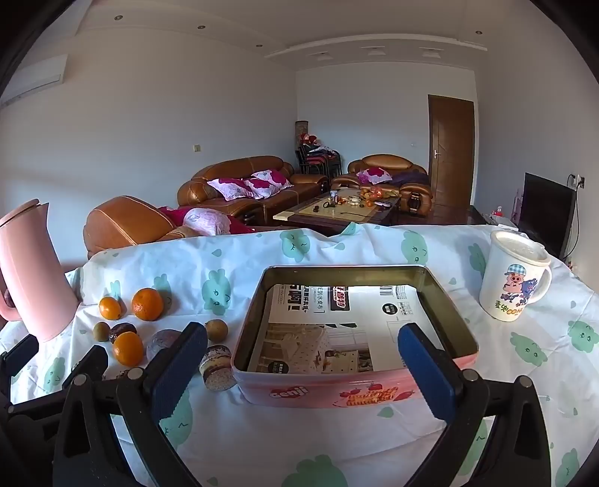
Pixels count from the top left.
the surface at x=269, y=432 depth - 13.9 cm
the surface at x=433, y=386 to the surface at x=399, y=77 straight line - 480.3 cm
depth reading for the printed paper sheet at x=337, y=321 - 25.0 cm
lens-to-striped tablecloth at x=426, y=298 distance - No striped tablecloth in this image
